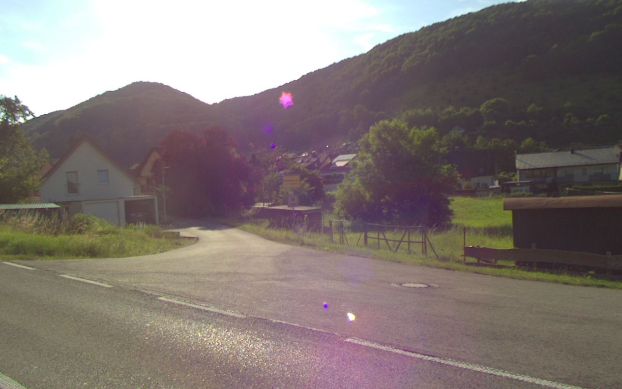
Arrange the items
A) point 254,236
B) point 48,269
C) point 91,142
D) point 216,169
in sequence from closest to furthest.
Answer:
point 48,269 < point 254,236 < point 91,142 < point 216,169

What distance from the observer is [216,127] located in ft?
172

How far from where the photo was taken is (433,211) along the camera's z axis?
4005cm

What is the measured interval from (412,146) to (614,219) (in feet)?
98.3

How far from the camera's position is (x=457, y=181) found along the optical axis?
131 feet

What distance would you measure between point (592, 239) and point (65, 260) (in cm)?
1352

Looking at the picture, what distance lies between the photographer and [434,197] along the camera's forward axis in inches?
1621

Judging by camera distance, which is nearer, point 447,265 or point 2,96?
point 447,265

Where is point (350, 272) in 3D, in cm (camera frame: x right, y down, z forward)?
(87, 167, 1100)

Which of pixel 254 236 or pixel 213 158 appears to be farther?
pixel 213 158

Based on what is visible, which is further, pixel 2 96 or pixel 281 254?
pixel 2 96

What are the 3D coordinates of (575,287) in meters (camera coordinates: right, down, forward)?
(4.93, 1.69, 9.49)

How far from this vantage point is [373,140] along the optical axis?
4050cm

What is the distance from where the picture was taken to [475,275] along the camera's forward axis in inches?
420

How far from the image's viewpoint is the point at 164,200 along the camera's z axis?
196ft

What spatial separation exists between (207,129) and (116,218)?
1764 cm

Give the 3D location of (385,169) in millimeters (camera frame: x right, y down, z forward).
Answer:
(5739, -1921, 38503)

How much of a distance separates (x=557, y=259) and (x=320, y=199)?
2194 inches

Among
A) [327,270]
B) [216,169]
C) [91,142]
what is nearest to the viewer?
[327,270]

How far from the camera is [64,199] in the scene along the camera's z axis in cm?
4426

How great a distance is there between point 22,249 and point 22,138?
66.9 feet

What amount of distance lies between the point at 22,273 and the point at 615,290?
11215 millimetres

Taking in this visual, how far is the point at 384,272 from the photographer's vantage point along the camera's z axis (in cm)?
1104
